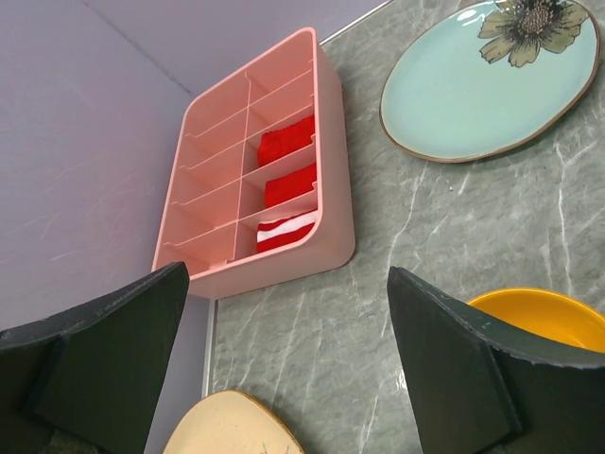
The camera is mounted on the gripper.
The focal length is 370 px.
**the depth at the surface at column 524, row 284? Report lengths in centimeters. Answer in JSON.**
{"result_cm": 28.3}

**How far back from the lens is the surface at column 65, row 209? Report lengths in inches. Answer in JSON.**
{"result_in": 15.9}

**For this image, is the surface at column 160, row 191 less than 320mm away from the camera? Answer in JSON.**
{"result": false}

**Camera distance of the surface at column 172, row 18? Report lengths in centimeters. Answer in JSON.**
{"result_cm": 54.3}

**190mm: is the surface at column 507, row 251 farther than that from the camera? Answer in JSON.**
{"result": true}

